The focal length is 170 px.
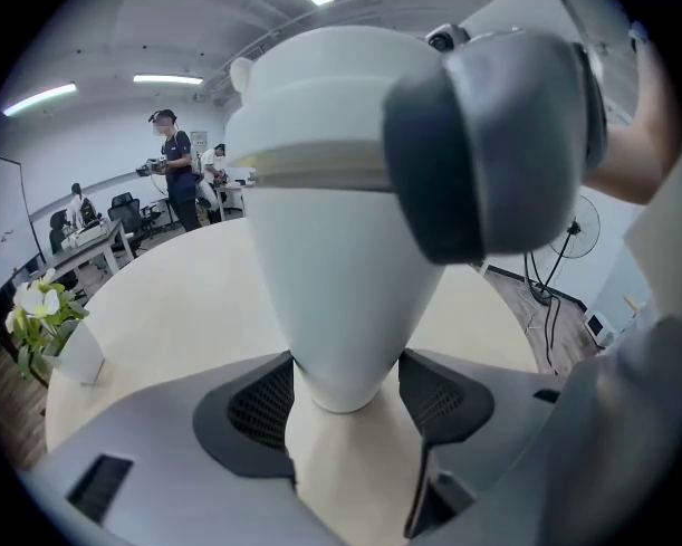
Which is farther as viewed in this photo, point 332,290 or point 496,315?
point 496,315

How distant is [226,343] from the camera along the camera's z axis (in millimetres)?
180

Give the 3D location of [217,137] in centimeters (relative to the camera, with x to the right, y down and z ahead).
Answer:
(-324.5, -348.9, 307.4)

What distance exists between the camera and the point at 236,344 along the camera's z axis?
181 millimetres

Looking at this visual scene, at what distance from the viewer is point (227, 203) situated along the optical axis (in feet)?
12.016

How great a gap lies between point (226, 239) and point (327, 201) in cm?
57.2

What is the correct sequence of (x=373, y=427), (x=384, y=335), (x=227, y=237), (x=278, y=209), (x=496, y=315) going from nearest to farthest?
(x=278, y=209), (x=384, y=335), (x=373, y=427), (x=496, y=315), (x=227, y=237)

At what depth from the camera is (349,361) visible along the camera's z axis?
0.064m

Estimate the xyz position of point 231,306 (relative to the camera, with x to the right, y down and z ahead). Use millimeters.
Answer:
(-170, 52, 234)

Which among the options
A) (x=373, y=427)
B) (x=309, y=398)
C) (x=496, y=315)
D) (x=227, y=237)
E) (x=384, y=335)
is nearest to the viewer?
(x=384, y=335)

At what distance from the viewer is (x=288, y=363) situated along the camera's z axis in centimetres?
8.0

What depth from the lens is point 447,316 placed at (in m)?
0.231

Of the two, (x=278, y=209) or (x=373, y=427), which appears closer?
(x=278, y=209)

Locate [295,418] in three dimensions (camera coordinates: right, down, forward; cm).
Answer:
(-4.1, 12.7, 11.8)

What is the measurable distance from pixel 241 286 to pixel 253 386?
26.8 cm

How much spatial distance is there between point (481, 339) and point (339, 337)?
0.825ft

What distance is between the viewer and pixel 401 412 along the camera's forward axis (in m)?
0.122

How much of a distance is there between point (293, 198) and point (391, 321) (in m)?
0.045

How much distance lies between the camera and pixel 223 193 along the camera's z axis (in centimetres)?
318.8

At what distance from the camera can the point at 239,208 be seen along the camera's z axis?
3765mm

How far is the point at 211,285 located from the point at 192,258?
0.175m

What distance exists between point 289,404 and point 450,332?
22.2cm

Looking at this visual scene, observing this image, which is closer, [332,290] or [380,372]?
[332,290]
